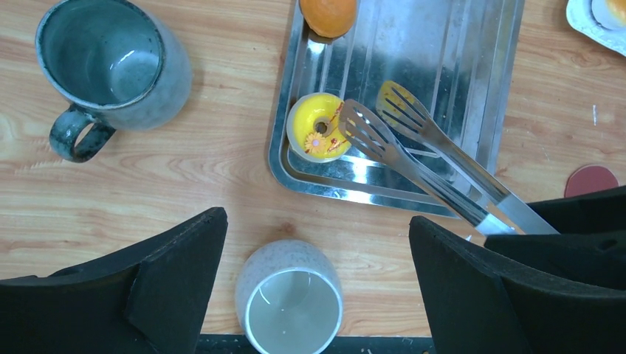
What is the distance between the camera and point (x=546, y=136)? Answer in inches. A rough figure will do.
Roughly 16 in from the viewpoint.
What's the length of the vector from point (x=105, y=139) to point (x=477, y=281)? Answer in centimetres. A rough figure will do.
roughly 30 cm
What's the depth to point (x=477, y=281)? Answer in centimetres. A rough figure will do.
The depth is 8 cm.
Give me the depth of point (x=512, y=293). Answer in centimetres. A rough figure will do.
Looks like 7 cm.
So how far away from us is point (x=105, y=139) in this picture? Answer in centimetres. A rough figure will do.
Close to 27 cm.
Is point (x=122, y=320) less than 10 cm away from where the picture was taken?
yep
